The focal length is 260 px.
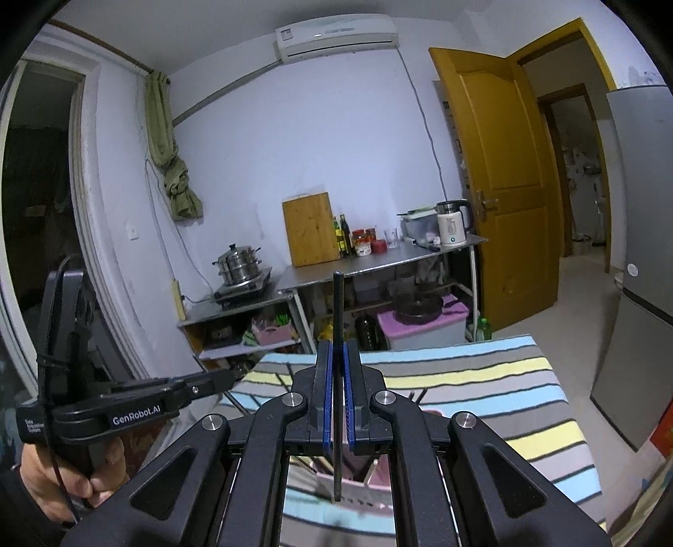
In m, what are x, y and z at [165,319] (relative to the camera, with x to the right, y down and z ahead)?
(-0.948, 0.206, 1.216)

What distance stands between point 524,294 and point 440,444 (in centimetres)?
195.3

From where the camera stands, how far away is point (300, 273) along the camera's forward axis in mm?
1522

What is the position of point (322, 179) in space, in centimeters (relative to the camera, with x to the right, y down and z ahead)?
(-8.0, -66.4, 159.2)

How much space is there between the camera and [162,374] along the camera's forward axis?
1099 millimetres

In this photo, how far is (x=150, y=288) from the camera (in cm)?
114.0

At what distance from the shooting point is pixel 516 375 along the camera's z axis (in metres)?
0.40

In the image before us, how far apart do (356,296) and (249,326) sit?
70.3 centimetres

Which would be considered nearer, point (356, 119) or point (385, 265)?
point (385, 265)

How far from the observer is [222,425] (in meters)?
0.07

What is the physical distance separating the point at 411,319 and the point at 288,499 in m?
1.25

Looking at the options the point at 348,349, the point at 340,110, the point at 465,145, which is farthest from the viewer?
the point at 340,110

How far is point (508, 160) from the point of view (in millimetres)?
1228

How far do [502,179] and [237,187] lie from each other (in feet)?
5.64

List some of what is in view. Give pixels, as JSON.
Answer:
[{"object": "black chopstick", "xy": [337, 303]}]

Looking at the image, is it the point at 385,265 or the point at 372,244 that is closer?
the point at 385,265

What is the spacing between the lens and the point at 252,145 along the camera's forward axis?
4.925 ft

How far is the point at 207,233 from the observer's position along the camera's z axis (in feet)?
5.41
